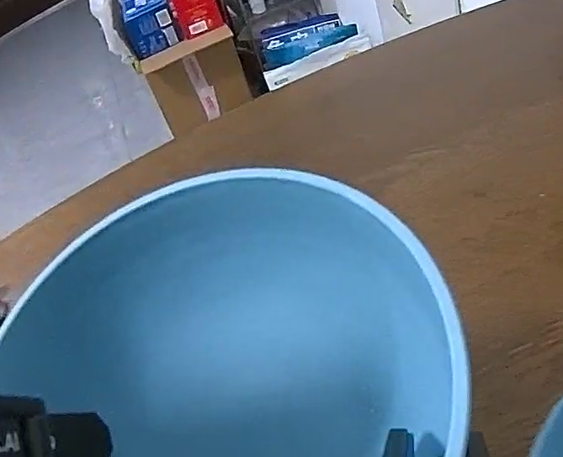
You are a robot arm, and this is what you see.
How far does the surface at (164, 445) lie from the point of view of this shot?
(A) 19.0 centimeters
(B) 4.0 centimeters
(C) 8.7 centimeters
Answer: (A) 19.0 centimeters
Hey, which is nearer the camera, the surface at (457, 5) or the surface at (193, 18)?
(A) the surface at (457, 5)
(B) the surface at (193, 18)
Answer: (A) the surface at (457, 5)
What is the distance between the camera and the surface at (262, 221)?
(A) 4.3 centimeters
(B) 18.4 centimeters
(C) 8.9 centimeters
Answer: (B) 18.4 centimeters
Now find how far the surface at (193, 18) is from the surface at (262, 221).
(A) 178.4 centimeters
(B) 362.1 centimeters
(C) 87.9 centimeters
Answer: (A) 178.4 centimeters
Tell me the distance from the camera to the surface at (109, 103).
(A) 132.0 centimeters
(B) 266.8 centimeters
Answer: (B) 266.8 centimeters
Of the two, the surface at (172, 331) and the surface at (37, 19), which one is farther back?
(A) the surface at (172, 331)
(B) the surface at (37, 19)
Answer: (B) the surface at (37, 19)
